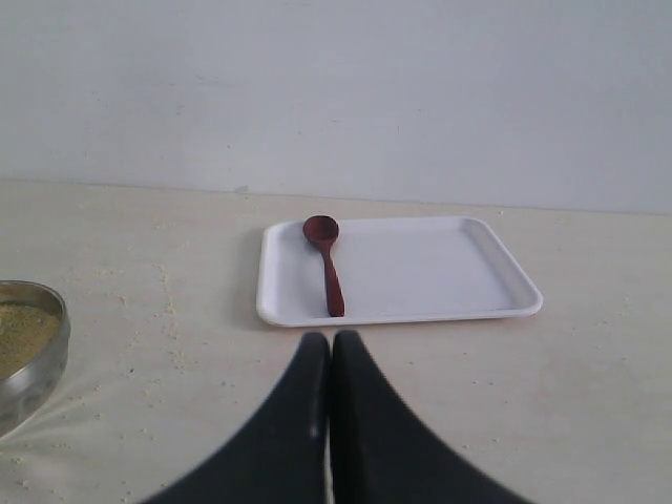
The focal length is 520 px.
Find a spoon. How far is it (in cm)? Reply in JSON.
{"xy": [320, 228], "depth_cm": 59.5}
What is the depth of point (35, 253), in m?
0.57
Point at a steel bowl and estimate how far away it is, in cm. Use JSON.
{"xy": [26, 389], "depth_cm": 32.7}
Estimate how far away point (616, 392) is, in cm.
39.3
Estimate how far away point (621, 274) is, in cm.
53.6
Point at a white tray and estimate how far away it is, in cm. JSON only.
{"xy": [425, 268], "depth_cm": 54.3}
